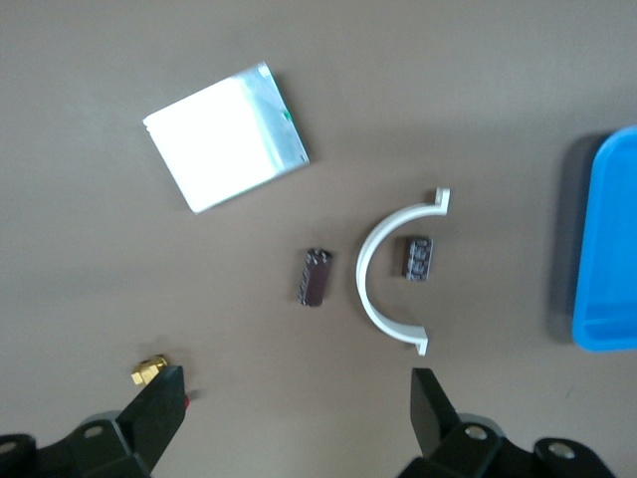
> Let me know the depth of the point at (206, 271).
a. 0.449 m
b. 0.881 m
a.
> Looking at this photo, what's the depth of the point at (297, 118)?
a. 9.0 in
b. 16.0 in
b.
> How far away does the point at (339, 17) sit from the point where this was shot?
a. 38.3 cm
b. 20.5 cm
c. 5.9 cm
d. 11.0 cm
a.
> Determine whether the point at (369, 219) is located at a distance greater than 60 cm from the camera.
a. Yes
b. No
b.
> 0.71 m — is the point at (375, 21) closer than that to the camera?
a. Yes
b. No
a.
